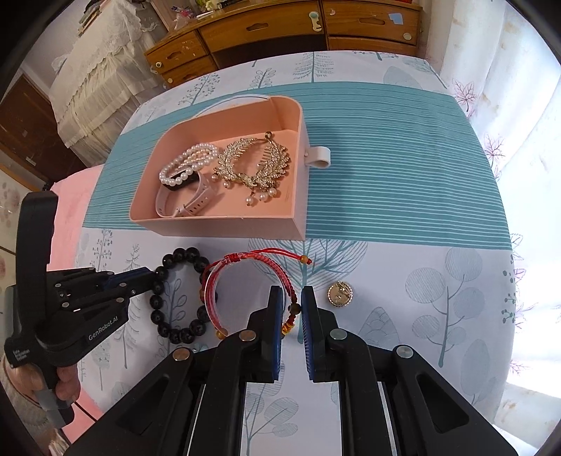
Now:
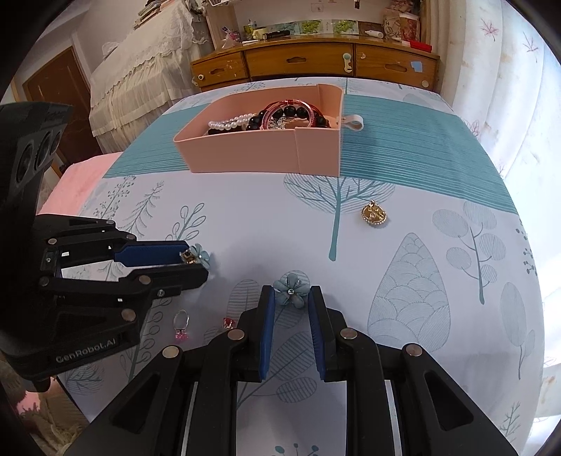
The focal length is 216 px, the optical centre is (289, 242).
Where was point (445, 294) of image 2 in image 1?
hidden
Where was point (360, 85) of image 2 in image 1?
[330, 61]
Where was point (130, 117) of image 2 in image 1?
[97, 121]
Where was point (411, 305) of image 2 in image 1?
hidden
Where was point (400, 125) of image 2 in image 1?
[380, 131]
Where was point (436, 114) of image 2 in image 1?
[425, 99]
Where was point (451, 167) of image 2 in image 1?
[439, 196]
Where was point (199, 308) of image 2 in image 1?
hidden
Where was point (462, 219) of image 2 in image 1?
[440, 276]
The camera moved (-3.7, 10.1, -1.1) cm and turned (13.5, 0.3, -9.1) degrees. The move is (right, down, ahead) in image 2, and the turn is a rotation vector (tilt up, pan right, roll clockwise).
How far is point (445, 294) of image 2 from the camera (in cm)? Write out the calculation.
In image 1: hidden, so can't triangulate
Estimated depth ~ 11.6 cm
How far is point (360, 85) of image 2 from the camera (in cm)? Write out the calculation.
In image 1: (330, 61)
Lens distortion: too large to triangulate
Estimated depth ~ 32.7 cm
